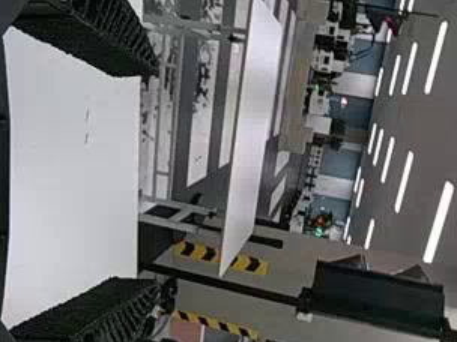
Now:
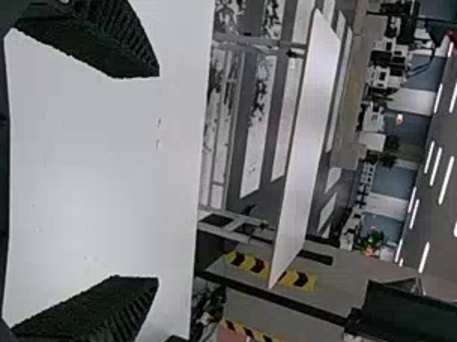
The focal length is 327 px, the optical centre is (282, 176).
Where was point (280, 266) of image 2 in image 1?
[230, 253]
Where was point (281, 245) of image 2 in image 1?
[230, 232]
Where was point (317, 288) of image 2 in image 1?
[270, 271]
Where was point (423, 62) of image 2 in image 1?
[364, 47]
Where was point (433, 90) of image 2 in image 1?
[374, 74]
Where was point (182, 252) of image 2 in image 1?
[123, 249]
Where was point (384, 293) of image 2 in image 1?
[331, 271]
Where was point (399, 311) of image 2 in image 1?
[345, 286]
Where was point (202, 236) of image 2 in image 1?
[146, 229]
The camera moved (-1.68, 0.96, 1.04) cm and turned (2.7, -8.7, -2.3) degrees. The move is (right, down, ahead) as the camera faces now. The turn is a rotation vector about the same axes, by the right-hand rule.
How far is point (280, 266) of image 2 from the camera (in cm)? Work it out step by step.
In image 1: (230, 253)
Lens distortion: small
Without the rotation = (230, 253) rotated by (-2.7, 8.7, 2.3) degrees = (276, 267)
Disparity in x = 276 - 280 = -4 px, too small to triangulate
Depth: about 155.7 cm
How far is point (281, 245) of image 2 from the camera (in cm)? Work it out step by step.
In image 1: (230, 232)
Lens distortion: small
Without the rotation = (230, 232) rotated by (-2.7, 8.7, 2.3) degrees = (277, 246)
Disparity in x = 277 - 281 = -4 px, too small to triangulate
Depth: about 150.6 cm
